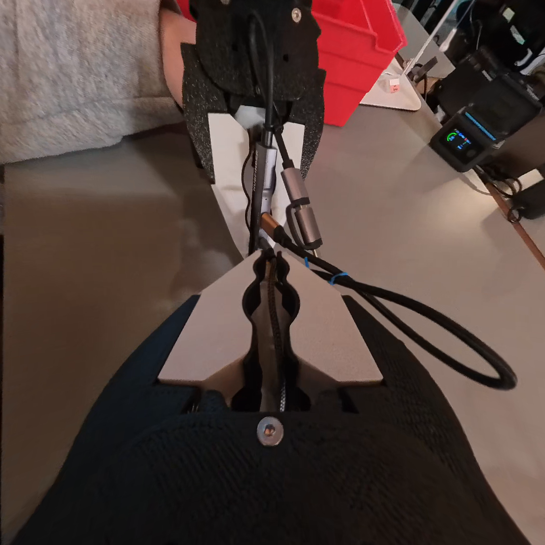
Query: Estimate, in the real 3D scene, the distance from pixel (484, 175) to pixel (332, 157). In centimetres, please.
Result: 26.3 centimeters.
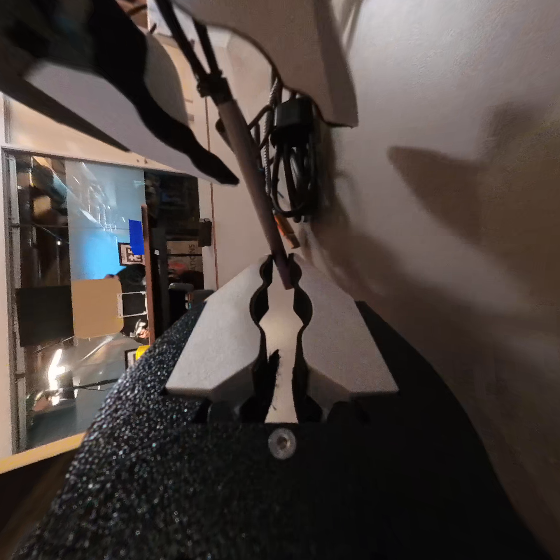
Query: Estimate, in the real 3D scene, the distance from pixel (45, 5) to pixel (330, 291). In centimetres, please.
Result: 12.9 centimeters.
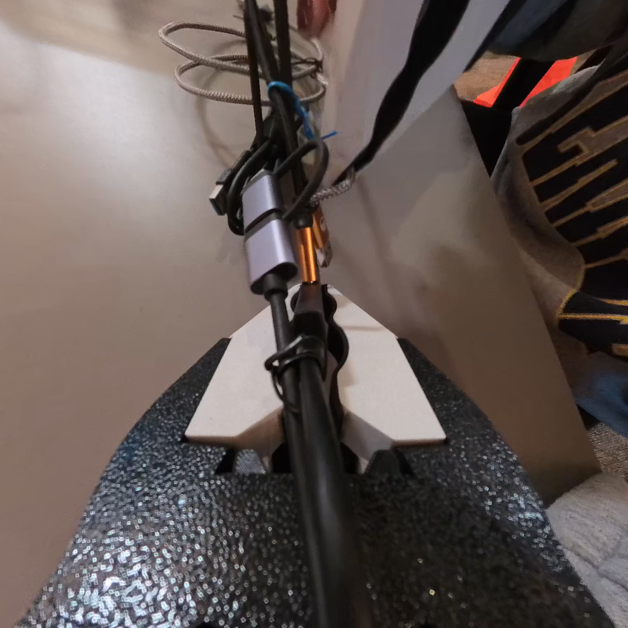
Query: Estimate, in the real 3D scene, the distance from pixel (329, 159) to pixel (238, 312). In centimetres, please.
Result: 9.9 centimeters.
